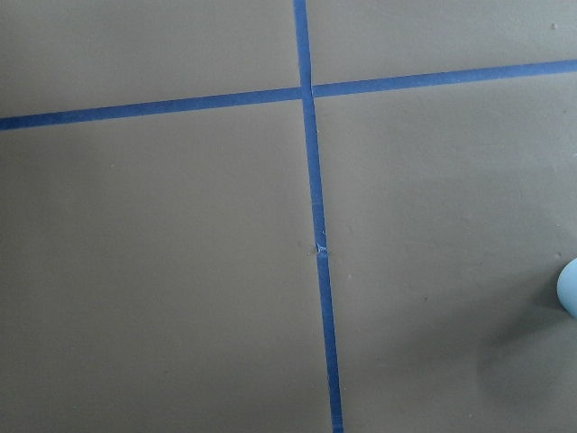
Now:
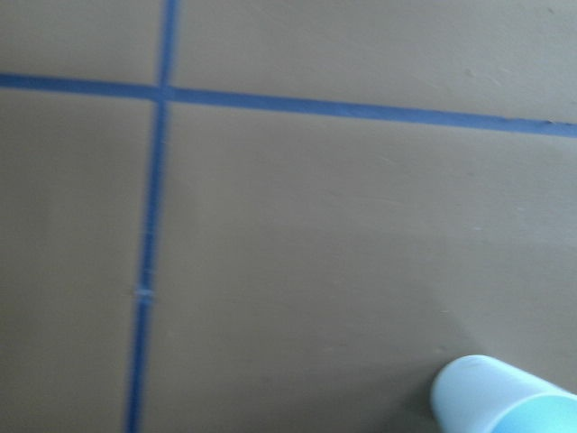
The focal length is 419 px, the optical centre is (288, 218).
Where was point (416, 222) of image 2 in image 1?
[525, 157]
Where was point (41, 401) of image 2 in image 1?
[258, 343]
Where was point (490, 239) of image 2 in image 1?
out of view
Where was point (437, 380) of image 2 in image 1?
[558, 278]
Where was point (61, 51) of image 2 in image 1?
[225, 74]
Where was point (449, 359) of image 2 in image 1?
[566, 261]
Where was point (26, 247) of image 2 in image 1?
[227, 231]
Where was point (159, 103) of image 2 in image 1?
[306, 100]
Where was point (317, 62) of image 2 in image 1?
[427, 42]
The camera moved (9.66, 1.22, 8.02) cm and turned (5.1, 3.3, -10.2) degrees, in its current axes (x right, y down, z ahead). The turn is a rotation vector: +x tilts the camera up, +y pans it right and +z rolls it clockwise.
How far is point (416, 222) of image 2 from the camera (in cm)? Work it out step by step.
In image 1: (525, 157)
Lens distortion: small
Corrected for the turn = (525, 157) rotated by (-5.1, -3.3, 10.2) degrees = (497, 235)
Disparity in x = 497 - 416 = 81 px
Pixels from centre = 497 - 288 = 209 px
Depth = (focal length * move right - pixels from centre * move ahead) / disparity = (419 * 9.66 - 209 * 8.02) / 81 = (4047.54 - 1676.18) / 81 = 2371.36 / 81 = 29.3 cm
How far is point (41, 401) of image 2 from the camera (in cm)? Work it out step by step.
In image 1: (258, 343)
Lens distortion: small
Corrected for the turn = (258, 343) rotated by (-5.1, -3.3, 10.2) degrees = (206, 376)
Disparity in x = 206 - 41 = 165 px
Pixels from centre = 206 - 288 = -82 px
Depth = (focal length * move right - pixels from centre * move ahead) / disparity = (419 * 9.66 - (-82) * 8.02) / 165 = (4047.54 - (-657.64)) / 165 = 4705.18 / 165 = 28.5 cm
